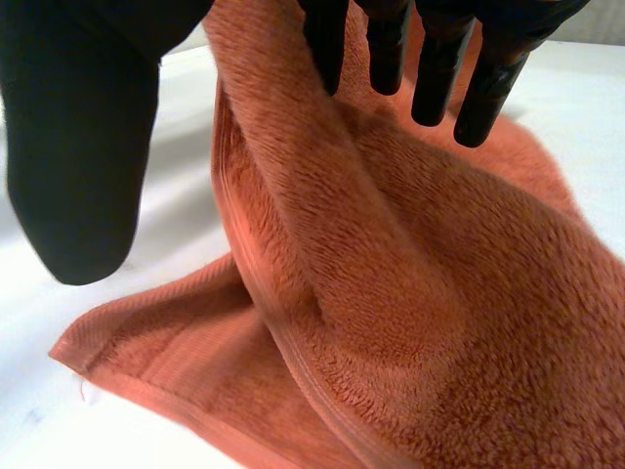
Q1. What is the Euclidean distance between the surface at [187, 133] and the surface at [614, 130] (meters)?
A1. 0.365

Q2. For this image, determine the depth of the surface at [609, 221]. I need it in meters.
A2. 0.212

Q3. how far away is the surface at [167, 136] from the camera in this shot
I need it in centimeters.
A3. 36.2

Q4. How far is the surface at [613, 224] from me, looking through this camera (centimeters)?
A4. 21.1

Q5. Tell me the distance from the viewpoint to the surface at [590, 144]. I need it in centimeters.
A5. 28.7

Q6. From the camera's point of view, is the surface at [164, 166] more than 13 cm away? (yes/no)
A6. yes

